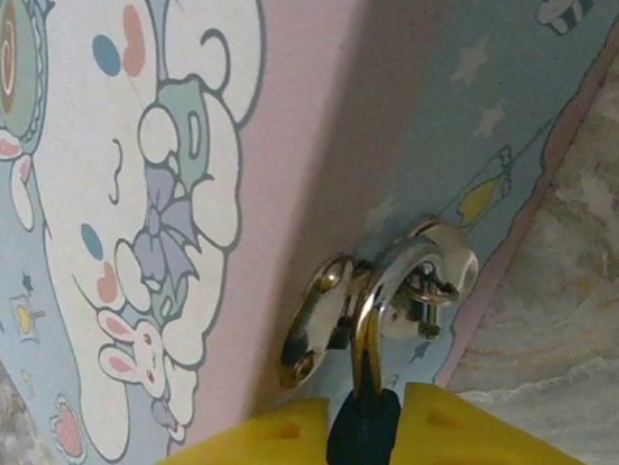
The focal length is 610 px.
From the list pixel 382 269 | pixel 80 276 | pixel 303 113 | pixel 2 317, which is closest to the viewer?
pixel 303 113

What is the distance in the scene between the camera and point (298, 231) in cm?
7.0

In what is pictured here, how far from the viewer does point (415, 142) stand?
0.248 feet

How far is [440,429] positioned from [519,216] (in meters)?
0.055

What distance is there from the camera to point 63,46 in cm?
10.0

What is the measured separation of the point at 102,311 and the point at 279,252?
0.055 metres

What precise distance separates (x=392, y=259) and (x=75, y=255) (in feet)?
0.209

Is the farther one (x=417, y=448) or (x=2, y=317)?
(x=2, y=317)

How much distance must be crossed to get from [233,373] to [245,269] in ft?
0.055

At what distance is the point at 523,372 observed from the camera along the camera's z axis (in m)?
0.137

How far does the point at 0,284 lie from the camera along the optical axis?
0.155 m

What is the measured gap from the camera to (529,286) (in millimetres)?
130

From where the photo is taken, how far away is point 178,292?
0.090 meters

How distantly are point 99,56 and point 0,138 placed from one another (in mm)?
52

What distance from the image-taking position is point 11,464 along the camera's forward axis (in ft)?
1.773

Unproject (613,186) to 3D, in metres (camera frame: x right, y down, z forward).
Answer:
(0.058, -0.009, 0.112)

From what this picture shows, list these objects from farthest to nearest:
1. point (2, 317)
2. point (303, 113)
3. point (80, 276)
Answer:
point (2, 317) > point (80, 276) > point (303, 113)

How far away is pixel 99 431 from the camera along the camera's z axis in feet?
0.420

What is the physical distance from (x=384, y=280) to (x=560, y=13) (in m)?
0.045

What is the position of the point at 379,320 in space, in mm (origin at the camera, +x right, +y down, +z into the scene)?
(10, 12, 85)

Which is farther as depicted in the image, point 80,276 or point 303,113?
point 80,276

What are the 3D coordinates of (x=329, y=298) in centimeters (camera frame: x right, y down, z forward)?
(0.3, 0.9, 8.0)

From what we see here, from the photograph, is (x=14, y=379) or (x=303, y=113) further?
(x=14, y=379)
